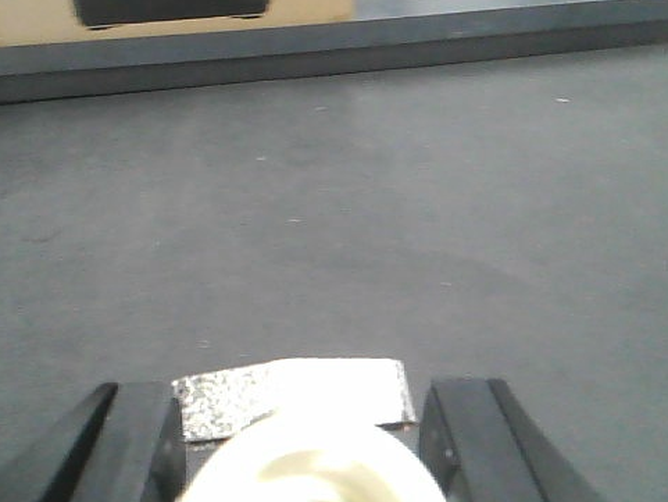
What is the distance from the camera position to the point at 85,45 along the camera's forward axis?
0.871 metres

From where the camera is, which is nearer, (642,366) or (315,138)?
(642,366)

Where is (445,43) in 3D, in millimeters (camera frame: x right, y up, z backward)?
(154, 289, -962)

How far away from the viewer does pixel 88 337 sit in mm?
620

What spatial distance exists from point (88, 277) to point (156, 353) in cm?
12.9

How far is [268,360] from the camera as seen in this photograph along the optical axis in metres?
0.607

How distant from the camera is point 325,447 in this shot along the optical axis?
10.7 centimetres

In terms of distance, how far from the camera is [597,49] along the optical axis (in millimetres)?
1025

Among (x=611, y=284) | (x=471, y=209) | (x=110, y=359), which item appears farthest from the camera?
(x=471, y=209)

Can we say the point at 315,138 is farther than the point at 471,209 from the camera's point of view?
Yes

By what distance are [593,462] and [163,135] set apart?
0.603m

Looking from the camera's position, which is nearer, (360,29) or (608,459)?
(608,459)

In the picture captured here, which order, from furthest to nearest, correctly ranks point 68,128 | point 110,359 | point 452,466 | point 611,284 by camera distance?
point 68,128 → point 611,284 → point 110,359 → point 452,466

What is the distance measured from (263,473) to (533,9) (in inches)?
38.64

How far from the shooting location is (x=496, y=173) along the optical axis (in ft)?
2.684

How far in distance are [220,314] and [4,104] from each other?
49.5 cm

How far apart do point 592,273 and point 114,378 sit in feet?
1.523

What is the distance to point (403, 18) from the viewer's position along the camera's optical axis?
3.071ft

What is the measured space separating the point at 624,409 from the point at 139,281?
448 mm

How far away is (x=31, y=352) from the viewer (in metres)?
0.605

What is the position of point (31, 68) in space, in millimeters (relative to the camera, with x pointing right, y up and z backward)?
(-395, 238, -872)

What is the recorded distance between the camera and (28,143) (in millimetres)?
838

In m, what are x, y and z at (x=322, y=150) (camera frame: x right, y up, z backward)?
(-0.014, 0.124, -0.845)
